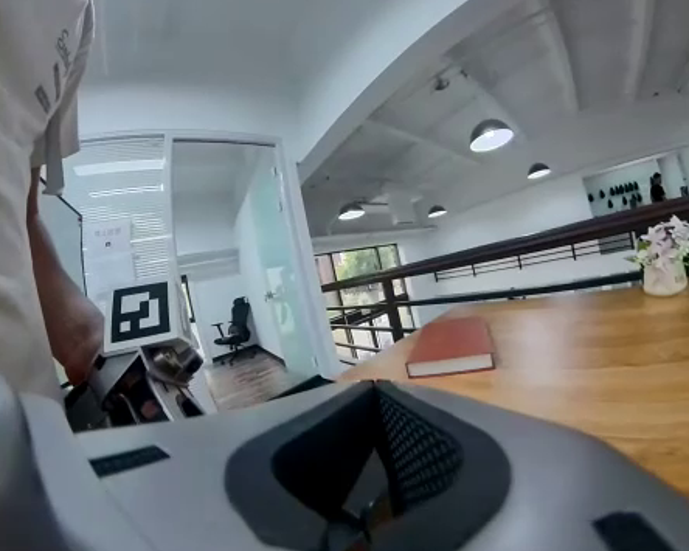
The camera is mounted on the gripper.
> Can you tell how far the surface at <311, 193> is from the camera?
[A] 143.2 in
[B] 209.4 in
[B]
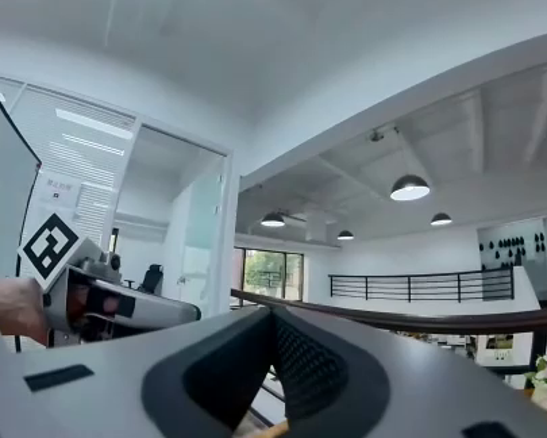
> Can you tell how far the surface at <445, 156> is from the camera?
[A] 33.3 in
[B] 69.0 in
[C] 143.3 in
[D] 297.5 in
[C]
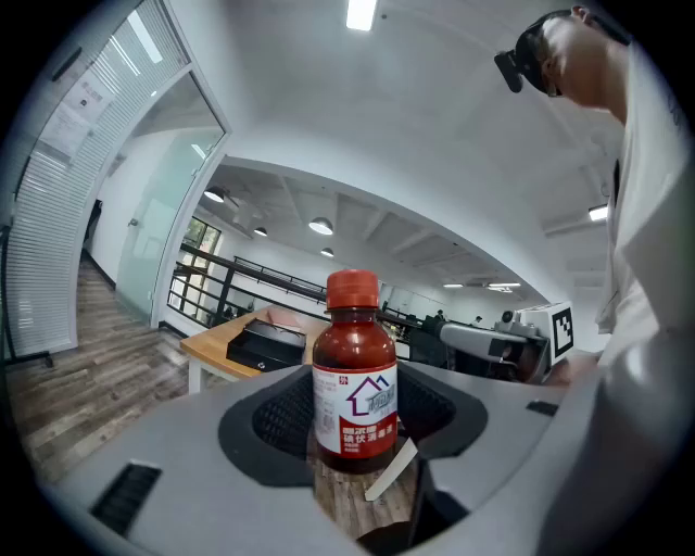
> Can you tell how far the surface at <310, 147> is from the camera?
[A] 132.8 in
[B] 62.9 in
[B]
